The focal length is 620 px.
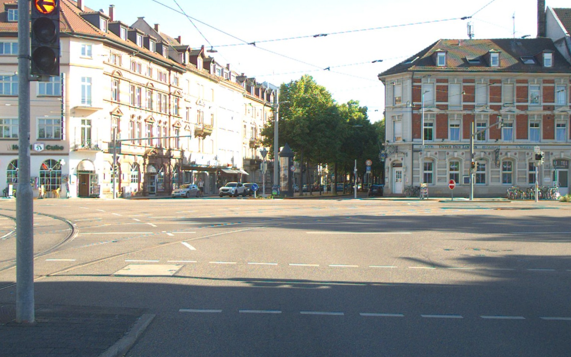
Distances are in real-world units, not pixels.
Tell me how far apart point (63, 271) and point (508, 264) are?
770cm

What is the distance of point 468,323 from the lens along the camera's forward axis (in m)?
6.67

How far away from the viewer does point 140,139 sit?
5779 cm

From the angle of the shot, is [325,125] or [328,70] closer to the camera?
[328,70]

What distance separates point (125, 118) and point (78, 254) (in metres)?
53.4

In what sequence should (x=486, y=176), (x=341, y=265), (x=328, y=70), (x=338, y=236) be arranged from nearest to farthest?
(x=341, y=265), (x=338, y=236), (x=328, y=70), (x=486, y=176)

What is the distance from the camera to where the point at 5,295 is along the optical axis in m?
7.53

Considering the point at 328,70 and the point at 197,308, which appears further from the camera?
the point at 328,70

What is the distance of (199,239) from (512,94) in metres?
50.4

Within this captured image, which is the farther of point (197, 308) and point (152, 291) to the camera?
point (152, 291)

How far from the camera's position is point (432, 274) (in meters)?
9.95

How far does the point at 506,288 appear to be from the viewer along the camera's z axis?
351 inches

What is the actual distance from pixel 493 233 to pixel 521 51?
161ft

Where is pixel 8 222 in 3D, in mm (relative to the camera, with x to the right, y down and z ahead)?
(-9003, 1356, 20107)

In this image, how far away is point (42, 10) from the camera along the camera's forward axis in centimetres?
606

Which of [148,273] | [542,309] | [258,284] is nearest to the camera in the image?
[542,309]

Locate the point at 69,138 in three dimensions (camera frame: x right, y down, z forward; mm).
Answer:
(-19928, -3497, 57035)

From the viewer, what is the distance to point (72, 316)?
6.59 meters

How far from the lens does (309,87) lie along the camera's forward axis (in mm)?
69757

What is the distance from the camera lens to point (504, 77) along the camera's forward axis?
58238 mm

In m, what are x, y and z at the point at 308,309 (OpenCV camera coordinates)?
(0.26, 1.45, 7.22)

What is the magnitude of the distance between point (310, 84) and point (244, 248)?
58130 millimetres

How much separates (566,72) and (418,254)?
171ft
